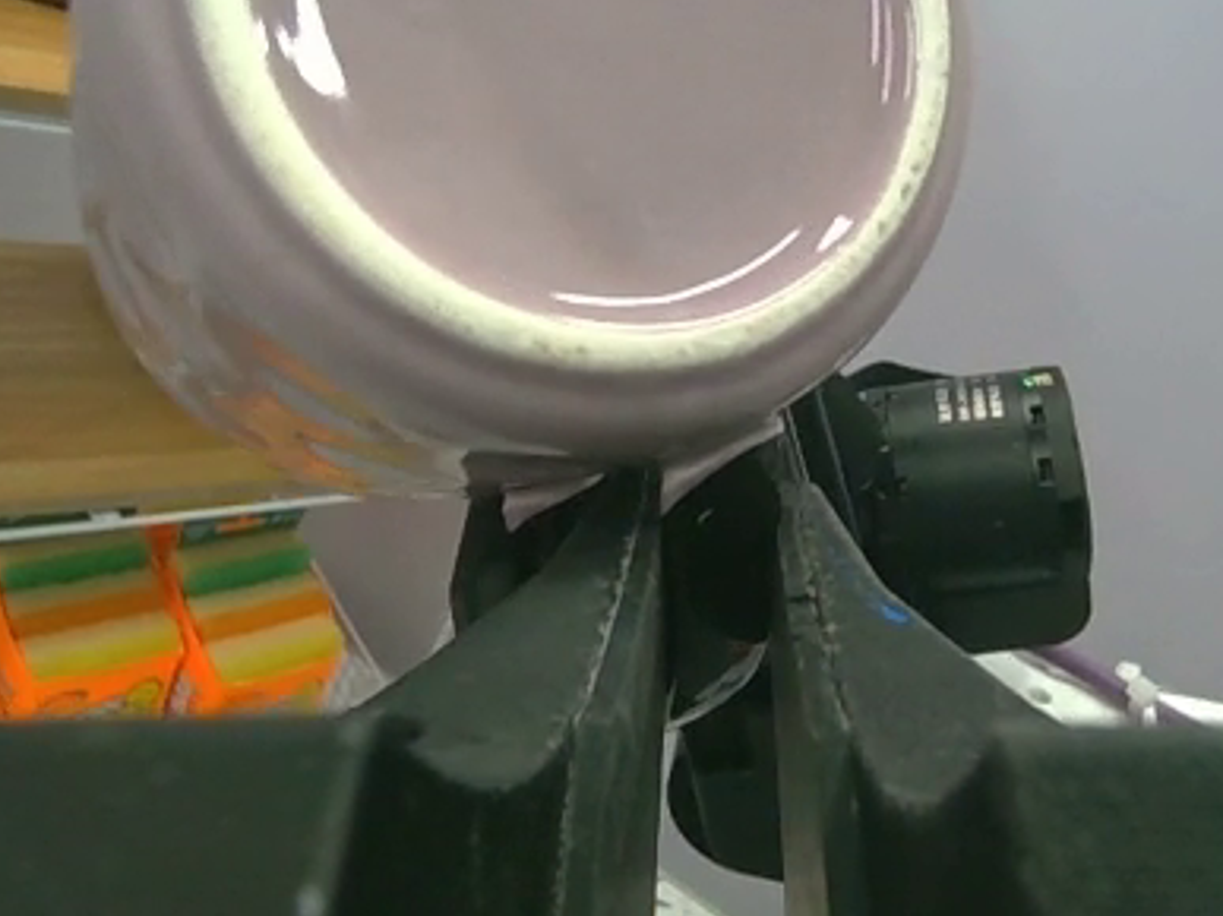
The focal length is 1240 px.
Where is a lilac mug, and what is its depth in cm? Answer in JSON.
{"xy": [523, 96], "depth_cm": 10.6}
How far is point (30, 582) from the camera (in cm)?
55.6
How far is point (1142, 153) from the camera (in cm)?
61.5
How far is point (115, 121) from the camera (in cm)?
10.0
